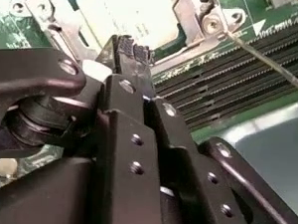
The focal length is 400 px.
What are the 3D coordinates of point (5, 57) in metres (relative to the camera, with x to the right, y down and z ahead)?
(-0.038, -0.014, 0.100)

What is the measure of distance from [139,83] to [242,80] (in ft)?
0.320

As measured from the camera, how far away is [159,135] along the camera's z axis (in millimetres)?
118

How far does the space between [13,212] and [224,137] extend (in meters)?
0.185

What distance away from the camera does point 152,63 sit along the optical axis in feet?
0.682

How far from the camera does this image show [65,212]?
2.93 inches

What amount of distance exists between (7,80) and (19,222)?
4.0cm

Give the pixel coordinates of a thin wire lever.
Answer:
[285,74]

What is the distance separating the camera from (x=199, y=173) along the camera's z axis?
10.1cm

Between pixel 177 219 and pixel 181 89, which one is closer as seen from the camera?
pixel 177 219

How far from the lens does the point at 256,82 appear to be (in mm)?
224

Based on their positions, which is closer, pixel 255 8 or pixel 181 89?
pixel 255 8

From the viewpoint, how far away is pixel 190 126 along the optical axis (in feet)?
0.778

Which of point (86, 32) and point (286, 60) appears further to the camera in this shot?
point (286, 60)

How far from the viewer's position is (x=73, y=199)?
0.258ft

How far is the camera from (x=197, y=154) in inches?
4.33

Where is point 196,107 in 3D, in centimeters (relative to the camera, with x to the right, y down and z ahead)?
(2.6, -0.3, 22.9)

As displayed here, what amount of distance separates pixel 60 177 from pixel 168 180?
0.117 feet
